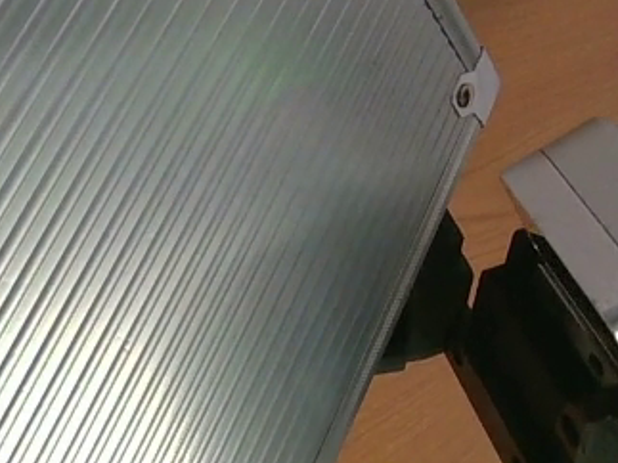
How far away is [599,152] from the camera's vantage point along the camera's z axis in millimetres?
148

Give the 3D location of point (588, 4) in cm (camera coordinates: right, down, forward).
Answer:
(14.0, -11.5, 38.9)

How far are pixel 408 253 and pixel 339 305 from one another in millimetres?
28

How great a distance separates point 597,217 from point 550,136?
0.26m

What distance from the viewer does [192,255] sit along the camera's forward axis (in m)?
0.14

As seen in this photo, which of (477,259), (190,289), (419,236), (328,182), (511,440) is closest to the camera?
(190,289)

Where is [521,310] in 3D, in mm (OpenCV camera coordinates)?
(61, 23, 228)

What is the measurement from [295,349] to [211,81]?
0.06 m

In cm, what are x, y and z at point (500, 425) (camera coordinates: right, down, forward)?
(5.5, 5.6, 22.6)

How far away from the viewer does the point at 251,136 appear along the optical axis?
5.64 inches

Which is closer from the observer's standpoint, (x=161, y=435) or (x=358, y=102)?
(x=161, y=435)

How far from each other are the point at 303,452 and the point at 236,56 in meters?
0.09

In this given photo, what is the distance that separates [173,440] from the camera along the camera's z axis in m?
0.14

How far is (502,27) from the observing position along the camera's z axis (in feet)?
1.06

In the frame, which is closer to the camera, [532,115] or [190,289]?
[190,289]

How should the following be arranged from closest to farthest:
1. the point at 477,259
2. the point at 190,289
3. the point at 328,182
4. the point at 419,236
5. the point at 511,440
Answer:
the point at 190,289, the point at 328,182, the point at 419,236, the point at 511,440, the point at 477,259

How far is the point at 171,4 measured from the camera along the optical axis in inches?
4.86

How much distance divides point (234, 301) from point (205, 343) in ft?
0.03

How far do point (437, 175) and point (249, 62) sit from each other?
0.07m

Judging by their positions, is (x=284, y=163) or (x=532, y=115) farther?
(x=532, y=115)

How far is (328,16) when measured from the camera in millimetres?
153

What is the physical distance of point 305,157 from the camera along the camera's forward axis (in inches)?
6.16

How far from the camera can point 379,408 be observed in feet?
1.01
